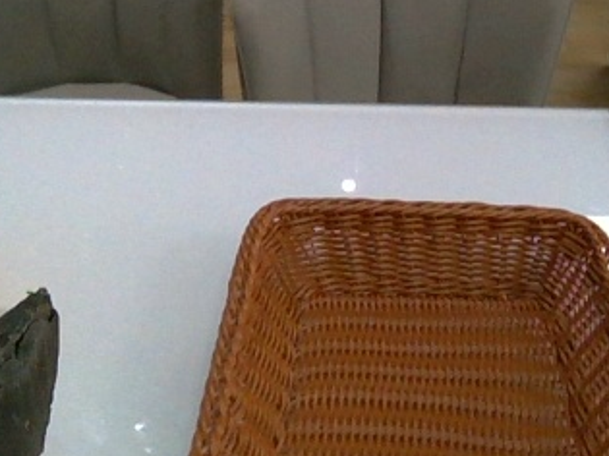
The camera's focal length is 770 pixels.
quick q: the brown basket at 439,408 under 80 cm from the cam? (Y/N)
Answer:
Y
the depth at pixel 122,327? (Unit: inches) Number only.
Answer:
21.4
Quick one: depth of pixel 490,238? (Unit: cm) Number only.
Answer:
53.9
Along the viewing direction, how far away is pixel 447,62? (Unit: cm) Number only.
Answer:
107.0
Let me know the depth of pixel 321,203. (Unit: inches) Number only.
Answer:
20.8
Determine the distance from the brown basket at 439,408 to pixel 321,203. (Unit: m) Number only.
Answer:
0.152
